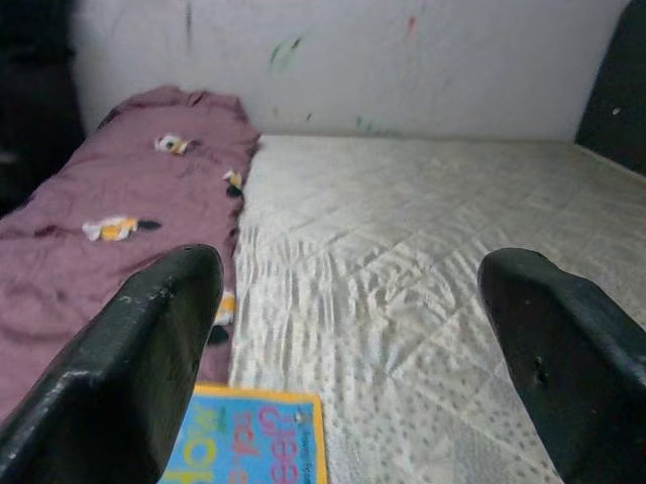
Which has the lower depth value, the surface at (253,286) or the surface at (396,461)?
the surface at (396,461)
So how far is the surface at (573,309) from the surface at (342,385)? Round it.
about 19 in
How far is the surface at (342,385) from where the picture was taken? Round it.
about 21 in
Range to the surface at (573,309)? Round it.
about 3 in
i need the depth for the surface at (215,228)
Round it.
about 32 in
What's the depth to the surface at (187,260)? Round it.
about 3 in
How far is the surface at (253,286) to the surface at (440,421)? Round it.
about 14 in
